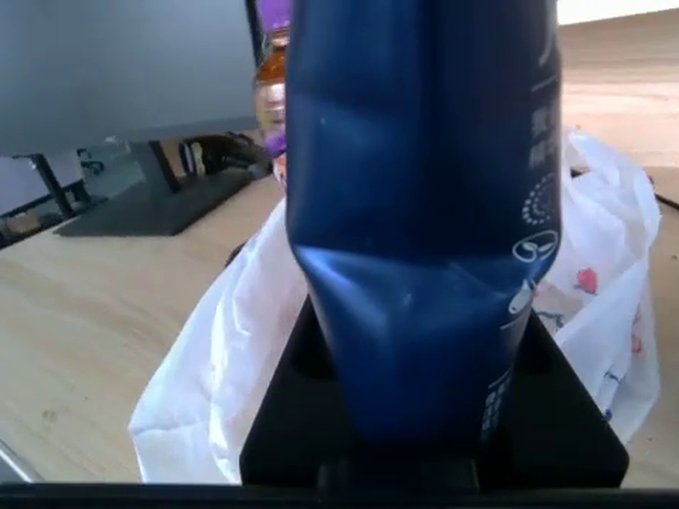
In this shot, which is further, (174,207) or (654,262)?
(174,207)

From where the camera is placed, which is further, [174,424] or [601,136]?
[601,136]

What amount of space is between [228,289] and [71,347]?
223mm

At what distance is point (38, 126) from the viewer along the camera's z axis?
728mm

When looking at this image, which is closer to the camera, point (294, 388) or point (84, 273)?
point (294, 388)

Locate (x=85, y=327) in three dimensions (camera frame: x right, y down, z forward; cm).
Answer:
(-24.0, 7.0, 46.3)

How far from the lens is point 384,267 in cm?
5.4

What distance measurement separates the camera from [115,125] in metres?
0.663

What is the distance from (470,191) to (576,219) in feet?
1.002

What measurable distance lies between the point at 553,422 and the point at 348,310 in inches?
1.55

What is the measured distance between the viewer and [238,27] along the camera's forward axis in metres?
0.509

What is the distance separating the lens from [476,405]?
0.062 m

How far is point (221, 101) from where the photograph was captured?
55.5 centimetres

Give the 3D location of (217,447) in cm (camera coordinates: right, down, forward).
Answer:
(-6.2, 9.9, 24.3)

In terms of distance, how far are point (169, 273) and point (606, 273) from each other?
1.373 ft

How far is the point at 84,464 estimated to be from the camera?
11.88 inches

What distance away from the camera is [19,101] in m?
0.719
